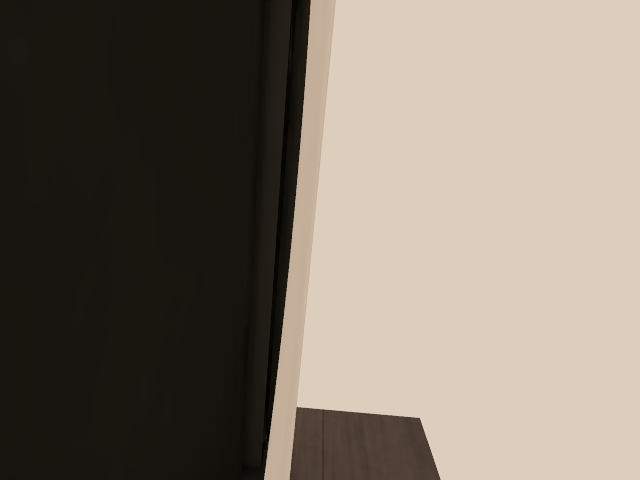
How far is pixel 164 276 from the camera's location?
329 millimetres

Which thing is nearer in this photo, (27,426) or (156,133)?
(27,426)

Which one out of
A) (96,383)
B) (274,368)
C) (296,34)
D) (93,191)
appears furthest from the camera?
(274,368)

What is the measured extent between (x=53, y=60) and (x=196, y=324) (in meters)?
0.328

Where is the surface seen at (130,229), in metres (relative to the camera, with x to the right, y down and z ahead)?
(-0.136, -0.008, 0.260)

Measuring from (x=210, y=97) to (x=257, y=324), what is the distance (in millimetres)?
573

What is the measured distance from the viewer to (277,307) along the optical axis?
3.125ft

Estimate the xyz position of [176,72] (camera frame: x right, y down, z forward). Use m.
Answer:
(-0.124, -0.144, 0.312)

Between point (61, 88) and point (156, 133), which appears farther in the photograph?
point (156, 133)

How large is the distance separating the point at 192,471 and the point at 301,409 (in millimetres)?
780

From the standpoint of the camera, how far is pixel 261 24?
65.8 cm

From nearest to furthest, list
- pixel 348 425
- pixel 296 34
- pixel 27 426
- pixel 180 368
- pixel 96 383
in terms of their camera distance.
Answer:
pixel 27 426 → pixel 96 383 → pixel 180 368 → pixel 296 34 → pixel 348 425

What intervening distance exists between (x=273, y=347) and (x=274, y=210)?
414mm

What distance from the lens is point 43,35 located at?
165 millimetres

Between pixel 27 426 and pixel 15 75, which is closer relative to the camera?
pixel 15 75

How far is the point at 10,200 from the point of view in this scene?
156mm

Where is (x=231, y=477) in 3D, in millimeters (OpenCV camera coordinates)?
(-199, 534, 815)

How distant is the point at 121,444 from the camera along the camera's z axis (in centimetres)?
27.8

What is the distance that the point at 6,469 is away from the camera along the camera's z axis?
0.168 m

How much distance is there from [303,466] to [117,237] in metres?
0.997

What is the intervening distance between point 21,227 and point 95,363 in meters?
0.110

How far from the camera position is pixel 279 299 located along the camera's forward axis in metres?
0.946

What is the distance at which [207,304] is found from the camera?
1.577 ft
